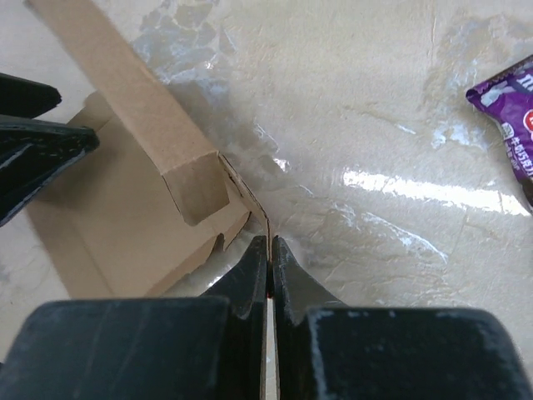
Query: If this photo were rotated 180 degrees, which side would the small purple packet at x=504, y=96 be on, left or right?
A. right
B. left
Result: B. left
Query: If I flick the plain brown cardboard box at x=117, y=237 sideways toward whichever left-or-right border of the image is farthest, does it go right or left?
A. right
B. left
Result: A. right
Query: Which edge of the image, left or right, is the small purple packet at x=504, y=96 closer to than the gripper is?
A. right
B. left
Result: A. right
